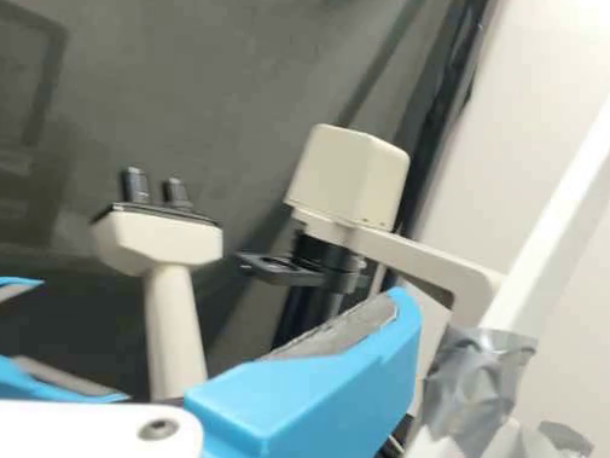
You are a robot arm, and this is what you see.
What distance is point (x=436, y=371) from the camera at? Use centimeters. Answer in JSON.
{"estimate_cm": 31.8}
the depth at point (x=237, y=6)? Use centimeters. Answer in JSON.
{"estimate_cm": 73.5}
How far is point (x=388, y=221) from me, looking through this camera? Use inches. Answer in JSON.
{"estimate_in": 16.2}
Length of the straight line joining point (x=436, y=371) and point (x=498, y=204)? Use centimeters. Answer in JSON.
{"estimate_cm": 75.6}
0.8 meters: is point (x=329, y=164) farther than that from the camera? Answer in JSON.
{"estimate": false}
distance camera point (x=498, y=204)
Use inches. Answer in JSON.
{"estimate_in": 39.7}
